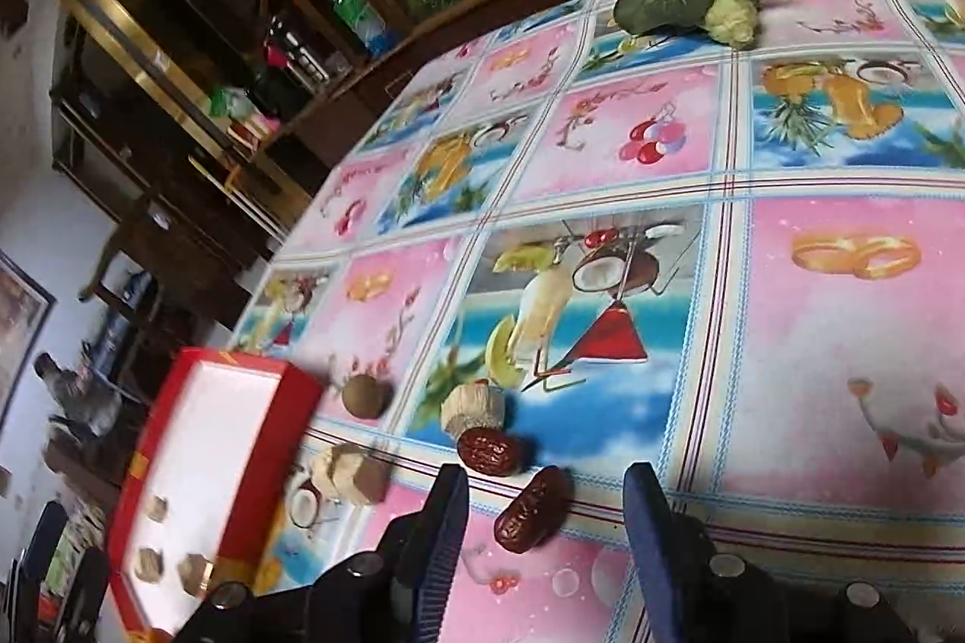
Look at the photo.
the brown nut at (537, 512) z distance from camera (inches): 5.8
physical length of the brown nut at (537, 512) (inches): 1.3
